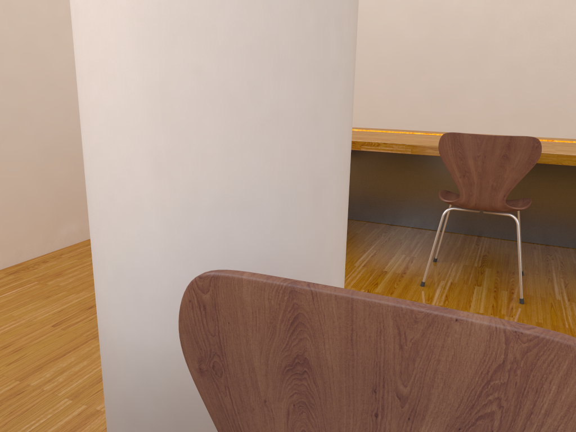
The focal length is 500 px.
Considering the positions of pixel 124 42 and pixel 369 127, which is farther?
pixel 369 127

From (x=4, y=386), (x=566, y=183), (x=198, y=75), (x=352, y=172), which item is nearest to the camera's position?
(x=198, y=75)

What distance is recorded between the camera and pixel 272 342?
48cm

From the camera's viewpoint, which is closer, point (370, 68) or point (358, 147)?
point (358, 147)

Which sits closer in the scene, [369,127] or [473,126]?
[473,126]

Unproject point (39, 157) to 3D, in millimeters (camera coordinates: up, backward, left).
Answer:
(291, -2466, 1230)

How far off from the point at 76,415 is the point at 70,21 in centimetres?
201

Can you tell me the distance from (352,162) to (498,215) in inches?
37.1

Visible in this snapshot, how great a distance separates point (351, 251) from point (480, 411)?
7.55ft

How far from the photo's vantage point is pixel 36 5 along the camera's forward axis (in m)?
2.35

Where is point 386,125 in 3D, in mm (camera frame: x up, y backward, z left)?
(887, -4902, -965)

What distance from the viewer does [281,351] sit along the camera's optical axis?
0.48 meters

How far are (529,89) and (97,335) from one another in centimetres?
406

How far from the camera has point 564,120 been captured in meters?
4.27

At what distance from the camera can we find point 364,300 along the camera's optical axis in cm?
44

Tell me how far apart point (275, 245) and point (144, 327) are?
0.22 m

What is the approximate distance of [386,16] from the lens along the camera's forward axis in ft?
15.3

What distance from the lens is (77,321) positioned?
1.86 meters

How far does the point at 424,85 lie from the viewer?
4667 millimetres

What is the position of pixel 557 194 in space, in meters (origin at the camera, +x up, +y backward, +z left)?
(0.12, -2.80, -1.51)

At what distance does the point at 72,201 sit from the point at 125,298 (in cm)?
220

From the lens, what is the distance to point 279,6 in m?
0.60

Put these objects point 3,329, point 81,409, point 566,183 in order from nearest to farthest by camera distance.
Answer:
point 81,409 → point 3,329 → point 566,183
